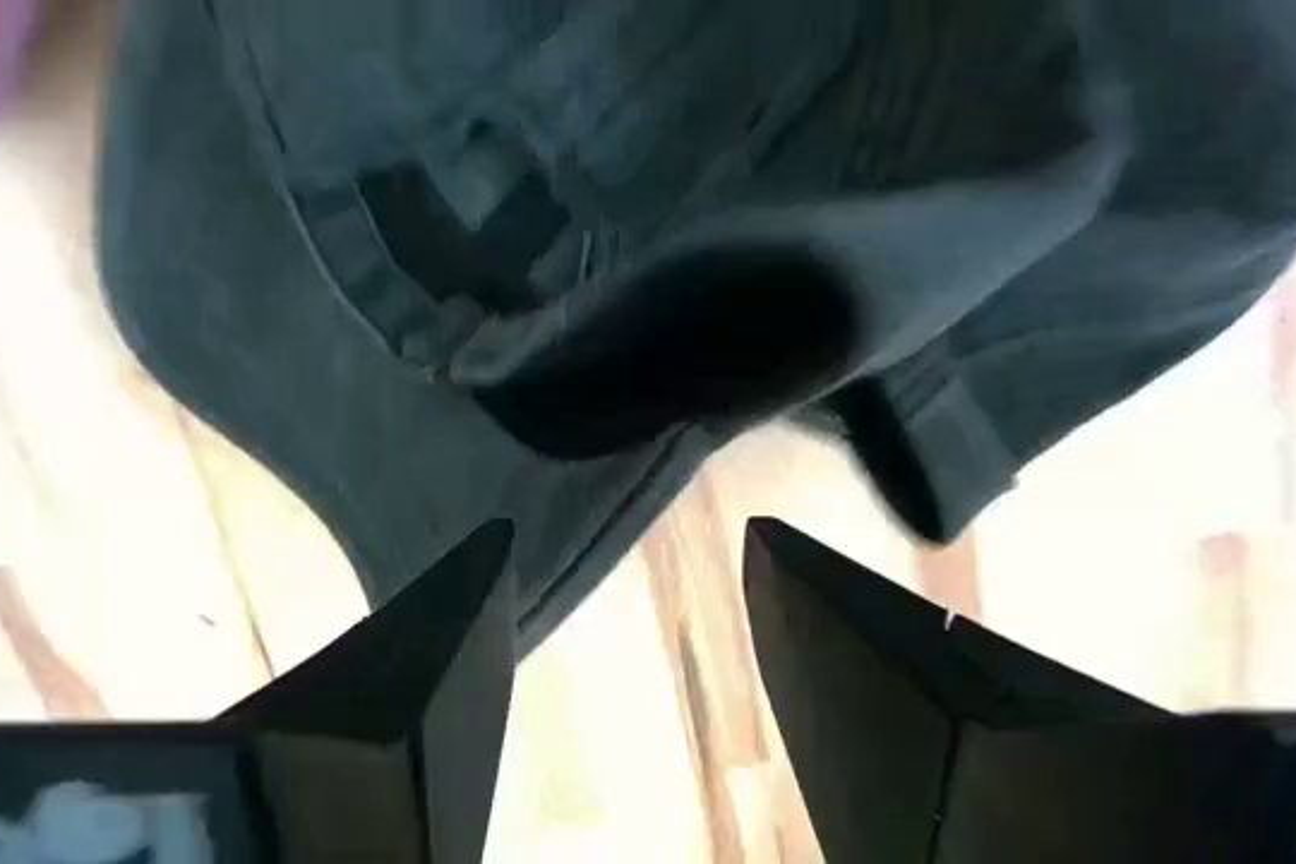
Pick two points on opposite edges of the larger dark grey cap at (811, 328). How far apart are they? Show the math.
Physical size: about 28.9 cm
Edge pixels: (118, 328), (1225, 328)
Size in pixels = 1225 - 118 = 1107 px
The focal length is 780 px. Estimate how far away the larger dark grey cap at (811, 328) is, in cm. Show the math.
Depth = focal length * physical size / size in pixels = 780 * 28.9 / 1107 = 20.4 cm
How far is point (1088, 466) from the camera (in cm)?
21.9
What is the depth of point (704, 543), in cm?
23.1
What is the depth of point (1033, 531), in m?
0.226
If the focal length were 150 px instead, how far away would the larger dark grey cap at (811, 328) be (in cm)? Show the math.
Depth = focal length * physical size / size in pixels = 150 * 28.9 / 1107 = 3.9 cm
